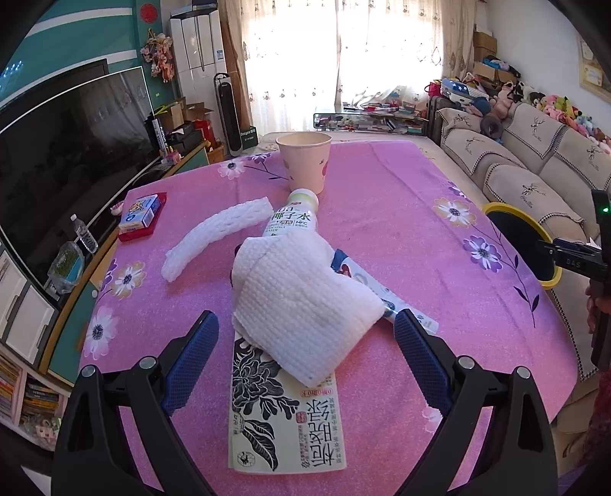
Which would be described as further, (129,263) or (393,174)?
(393,174)

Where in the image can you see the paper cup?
(304, 160)

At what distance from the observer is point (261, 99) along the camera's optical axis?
226.9 centimetres

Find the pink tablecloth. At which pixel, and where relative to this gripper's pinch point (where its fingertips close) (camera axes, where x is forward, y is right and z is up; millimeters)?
(401, 213), offset (170, 135, 87)

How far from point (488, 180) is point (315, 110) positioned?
2.010 m

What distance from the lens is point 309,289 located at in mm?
150

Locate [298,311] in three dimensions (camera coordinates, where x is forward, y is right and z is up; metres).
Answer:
(0.146, -0.003, -0.038)

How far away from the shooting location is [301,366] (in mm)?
128

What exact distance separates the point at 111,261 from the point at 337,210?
0.350 m

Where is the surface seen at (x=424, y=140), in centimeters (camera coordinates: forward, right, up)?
(196.1, 122.5, 112.5)

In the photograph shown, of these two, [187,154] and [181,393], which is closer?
[181,393]

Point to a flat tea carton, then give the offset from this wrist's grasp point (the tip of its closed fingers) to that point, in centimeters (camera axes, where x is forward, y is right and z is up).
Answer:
(286, 427), offset (-1.5, -1.0, -7.4)

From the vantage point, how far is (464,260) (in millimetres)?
235

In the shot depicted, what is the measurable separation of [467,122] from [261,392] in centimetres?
237.0

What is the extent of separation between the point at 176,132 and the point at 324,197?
178.3cm

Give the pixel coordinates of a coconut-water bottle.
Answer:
(293, 219)

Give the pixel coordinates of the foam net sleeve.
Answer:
(218, 236)

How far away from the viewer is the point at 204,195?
366 millimetres

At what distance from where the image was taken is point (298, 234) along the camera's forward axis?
0.574 feet

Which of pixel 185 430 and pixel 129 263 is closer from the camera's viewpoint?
pixel 185 430

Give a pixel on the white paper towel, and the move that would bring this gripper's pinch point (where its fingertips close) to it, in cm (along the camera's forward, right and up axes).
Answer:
(302, 301), offset (1.7, -0.1, 0.3)

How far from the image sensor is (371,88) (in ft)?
7.073

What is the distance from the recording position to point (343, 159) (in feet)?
1.332
